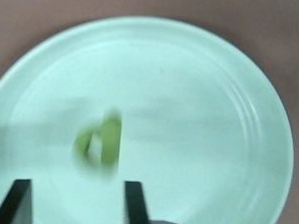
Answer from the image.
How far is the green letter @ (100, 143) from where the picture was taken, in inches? 10.1
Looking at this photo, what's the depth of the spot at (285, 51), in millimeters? 255
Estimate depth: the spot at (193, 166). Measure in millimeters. 273
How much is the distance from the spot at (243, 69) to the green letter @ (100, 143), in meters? 0.100
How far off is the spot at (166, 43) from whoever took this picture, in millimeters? 228
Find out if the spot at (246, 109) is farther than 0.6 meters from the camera no
